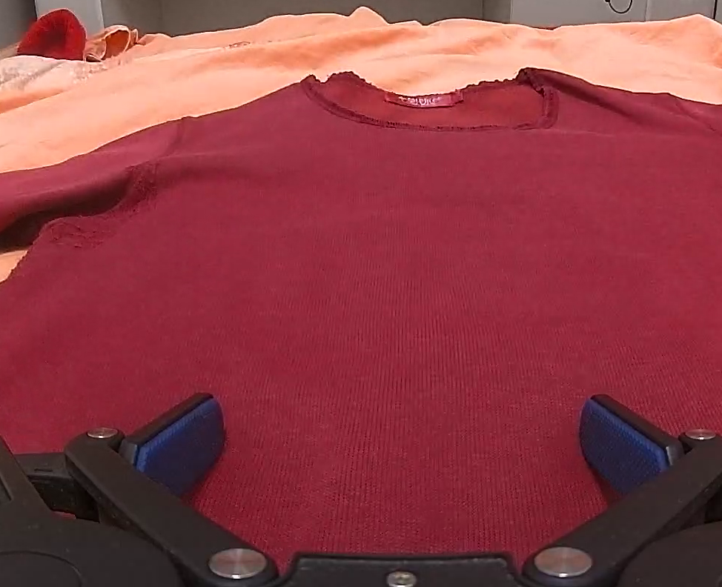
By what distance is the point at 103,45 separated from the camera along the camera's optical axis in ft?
3.586

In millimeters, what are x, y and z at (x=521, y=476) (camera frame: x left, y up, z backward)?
(-42, -49, -138)

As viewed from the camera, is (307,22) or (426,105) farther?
(307,22)

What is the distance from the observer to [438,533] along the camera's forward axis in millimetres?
127

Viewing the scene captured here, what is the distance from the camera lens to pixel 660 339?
17.1 cm

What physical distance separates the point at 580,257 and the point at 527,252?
0.072 feet

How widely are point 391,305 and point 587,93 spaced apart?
270 millimetres

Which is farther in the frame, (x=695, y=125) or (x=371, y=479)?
(x=695, y=125)

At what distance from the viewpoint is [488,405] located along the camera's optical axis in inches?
6.22

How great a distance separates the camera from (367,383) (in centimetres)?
16.6

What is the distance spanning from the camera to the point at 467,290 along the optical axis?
200 mm

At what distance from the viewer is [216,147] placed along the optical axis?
1.072 feet

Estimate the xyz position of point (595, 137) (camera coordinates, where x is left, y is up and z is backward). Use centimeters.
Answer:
(-14.0, 9.3, -30.3)

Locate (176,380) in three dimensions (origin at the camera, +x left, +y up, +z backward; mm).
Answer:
(57, -27, -165)

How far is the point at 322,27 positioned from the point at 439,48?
2.119ft

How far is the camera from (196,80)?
1.516ft

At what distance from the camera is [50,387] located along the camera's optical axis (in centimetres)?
15.2

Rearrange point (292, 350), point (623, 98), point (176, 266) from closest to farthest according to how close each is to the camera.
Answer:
point (292, 350) → point (176, 266) → point (623, 98)

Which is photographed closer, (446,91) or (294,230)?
(294,230)

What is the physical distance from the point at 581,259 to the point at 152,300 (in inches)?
6.65

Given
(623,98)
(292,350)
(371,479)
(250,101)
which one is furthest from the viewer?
(250,101)

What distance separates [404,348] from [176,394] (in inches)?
2.87

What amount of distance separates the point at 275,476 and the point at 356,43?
19.47 inches
